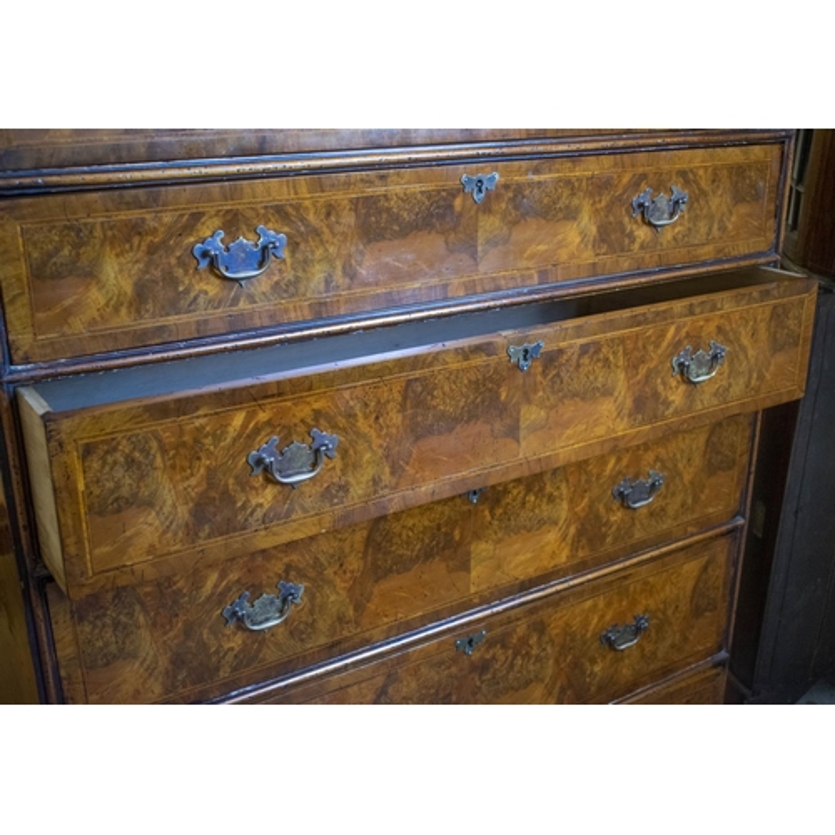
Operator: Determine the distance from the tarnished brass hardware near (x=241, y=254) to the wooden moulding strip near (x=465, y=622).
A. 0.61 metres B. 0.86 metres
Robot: A
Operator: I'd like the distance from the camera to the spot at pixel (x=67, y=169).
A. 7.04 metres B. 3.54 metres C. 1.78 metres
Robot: C
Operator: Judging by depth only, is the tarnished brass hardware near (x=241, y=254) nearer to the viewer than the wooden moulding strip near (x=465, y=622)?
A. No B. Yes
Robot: B
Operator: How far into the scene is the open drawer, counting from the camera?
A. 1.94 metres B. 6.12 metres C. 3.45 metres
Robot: A
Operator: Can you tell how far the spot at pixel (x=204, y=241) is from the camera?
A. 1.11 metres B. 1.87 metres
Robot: B
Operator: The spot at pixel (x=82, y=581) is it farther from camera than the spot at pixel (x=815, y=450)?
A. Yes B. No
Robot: B
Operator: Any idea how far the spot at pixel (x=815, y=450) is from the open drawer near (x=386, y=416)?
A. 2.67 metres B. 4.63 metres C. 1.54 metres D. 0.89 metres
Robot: D
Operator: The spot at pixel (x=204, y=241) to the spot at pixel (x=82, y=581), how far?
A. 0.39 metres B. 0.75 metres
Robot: A
